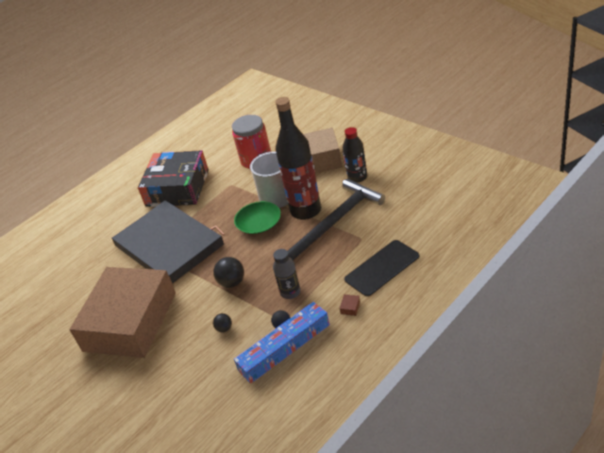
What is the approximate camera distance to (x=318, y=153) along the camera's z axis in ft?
5.78

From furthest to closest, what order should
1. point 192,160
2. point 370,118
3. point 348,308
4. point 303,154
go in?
point 370,118 > point 192,160 > point 303,154 > point 348,308

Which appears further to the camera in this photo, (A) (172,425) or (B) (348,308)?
(B) (348,308)

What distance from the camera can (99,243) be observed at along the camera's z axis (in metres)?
1.74

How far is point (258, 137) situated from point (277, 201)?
0.19 m

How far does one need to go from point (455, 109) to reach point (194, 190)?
2.02 metres

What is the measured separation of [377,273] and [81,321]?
1.992 feet

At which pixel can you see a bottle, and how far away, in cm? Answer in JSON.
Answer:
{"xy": [296, 165], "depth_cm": 157.2}

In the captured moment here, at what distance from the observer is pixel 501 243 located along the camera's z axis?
151.6cm

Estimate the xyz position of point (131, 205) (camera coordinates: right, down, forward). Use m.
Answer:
(-0.431, -0.054, 1.830)

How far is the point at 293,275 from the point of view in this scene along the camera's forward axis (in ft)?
4.80

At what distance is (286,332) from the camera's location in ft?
4.54

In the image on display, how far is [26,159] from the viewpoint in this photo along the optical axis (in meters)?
3.78

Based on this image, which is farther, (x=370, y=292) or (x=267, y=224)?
(x=267, y=224)

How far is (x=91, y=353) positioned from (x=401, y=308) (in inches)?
25.13

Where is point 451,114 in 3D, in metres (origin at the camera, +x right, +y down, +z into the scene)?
(0.712, -0.533, 3.441)

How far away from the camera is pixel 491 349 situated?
1270mm

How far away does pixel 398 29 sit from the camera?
4149 mm

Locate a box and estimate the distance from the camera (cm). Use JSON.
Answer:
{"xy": [281, 342], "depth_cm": 136.8}
